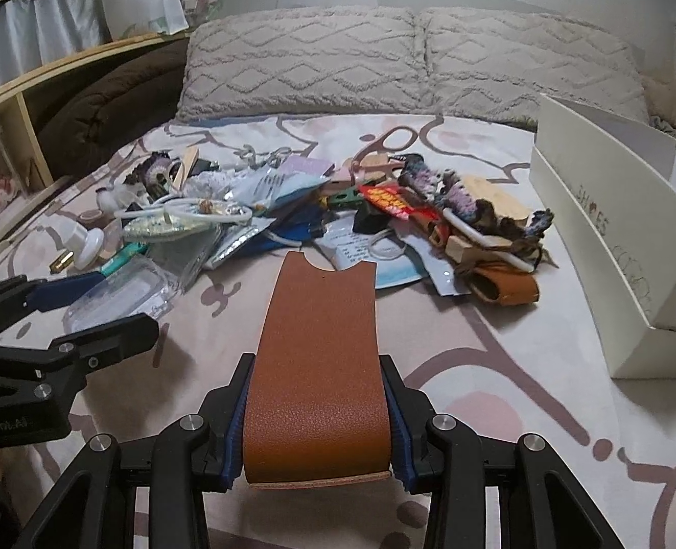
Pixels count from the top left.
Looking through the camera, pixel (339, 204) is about 29 centimeters away.
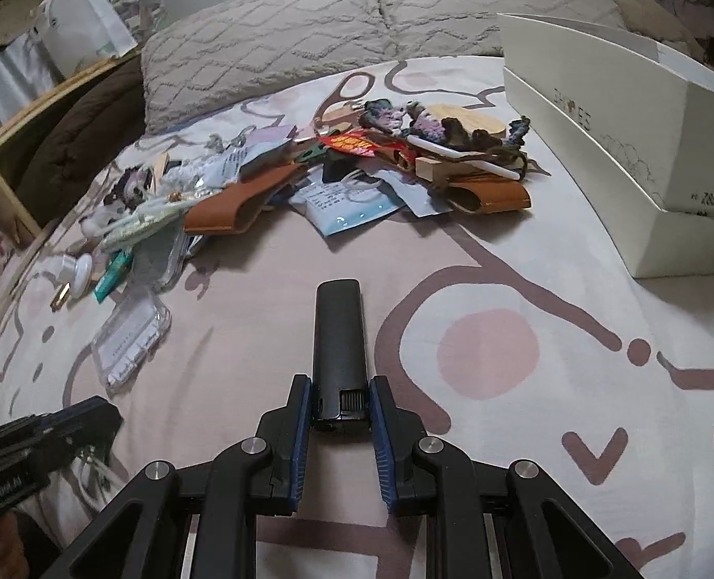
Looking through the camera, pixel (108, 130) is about 53 centimeters away.
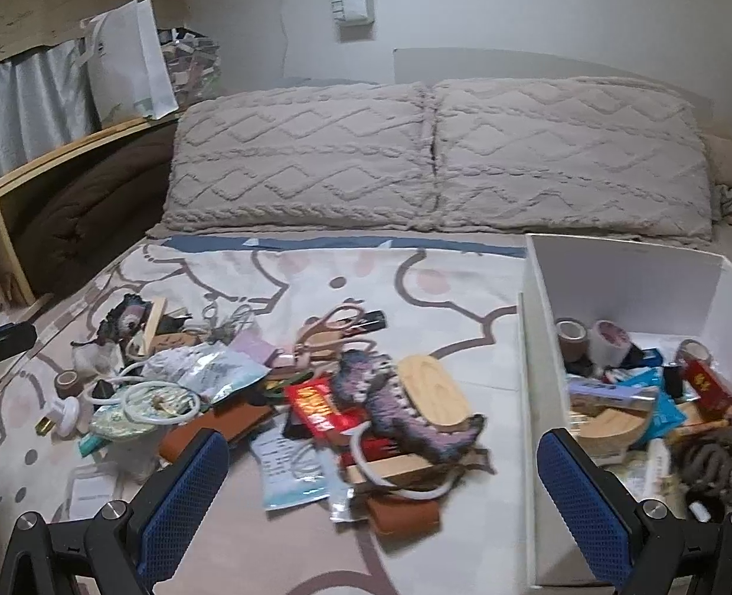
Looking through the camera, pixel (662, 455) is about 19 centimeters away.
